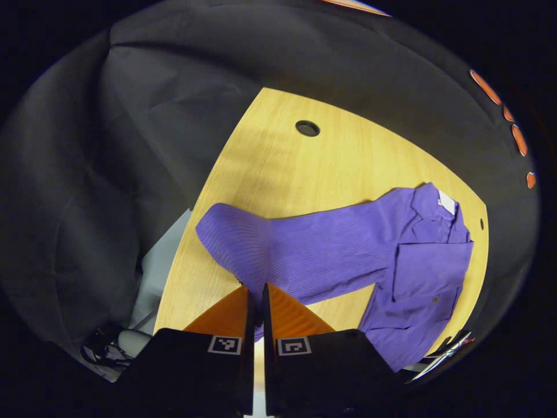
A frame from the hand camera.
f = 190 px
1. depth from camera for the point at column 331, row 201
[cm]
31.9 centimeters.
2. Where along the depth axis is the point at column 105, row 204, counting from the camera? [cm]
38.9 centimeters.
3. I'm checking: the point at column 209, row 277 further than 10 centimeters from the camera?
Yes.
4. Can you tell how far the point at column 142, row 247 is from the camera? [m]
0.751 meters.
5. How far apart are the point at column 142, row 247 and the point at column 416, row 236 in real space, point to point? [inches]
43.5 inches.
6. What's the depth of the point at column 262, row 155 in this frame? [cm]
33.4 centimeters.
